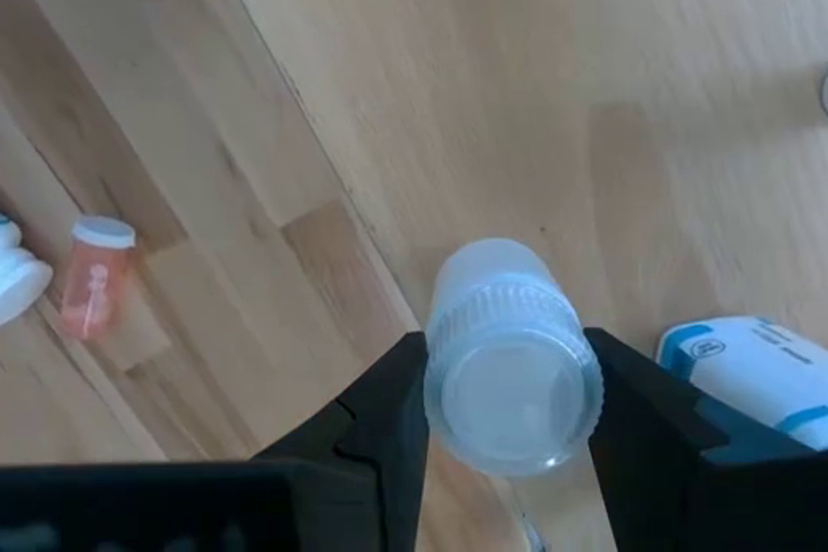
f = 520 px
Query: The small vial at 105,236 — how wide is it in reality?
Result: 3.0 cm
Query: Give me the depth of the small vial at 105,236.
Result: 26.0 cm
